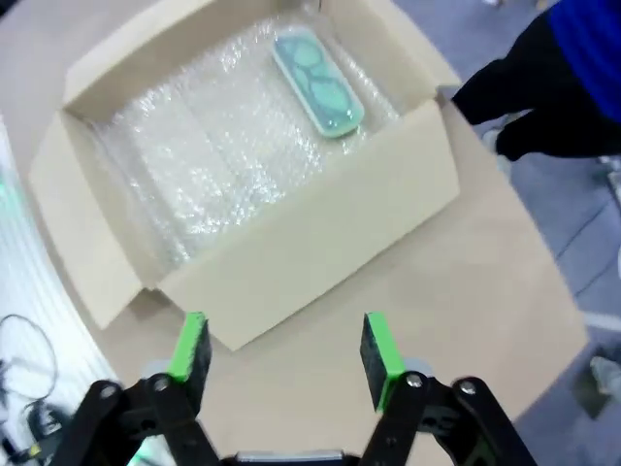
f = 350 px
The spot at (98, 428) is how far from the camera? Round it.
0.07 metres

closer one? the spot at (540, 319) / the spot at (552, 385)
the spot at (540, 319)

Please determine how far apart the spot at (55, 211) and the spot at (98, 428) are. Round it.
0.38 metres

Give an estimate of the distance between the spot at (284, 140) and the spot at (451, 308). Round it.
0.30 metres

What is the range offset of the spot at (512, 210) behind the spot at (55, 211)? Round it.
0.08 metres

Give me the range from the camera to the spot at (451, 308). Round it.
0.42 metres

